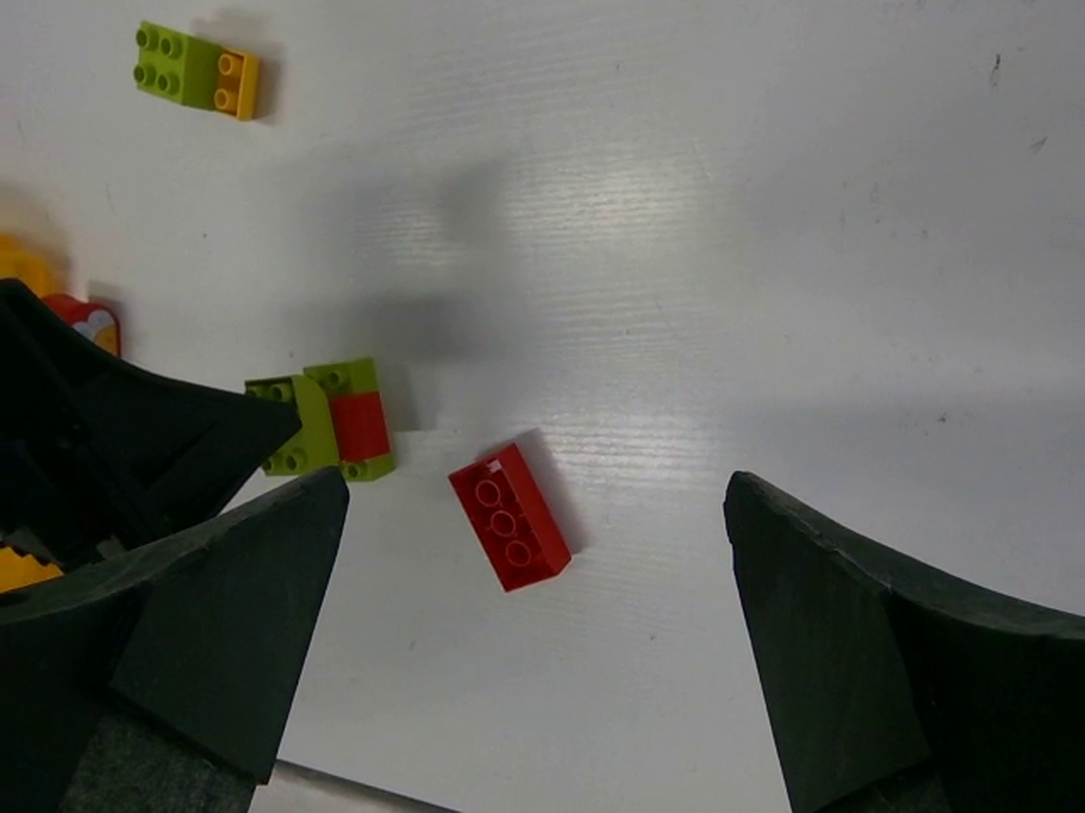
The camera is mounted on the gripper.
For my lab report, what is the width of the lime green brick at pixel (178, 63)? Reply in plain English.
36 millimetres or so.
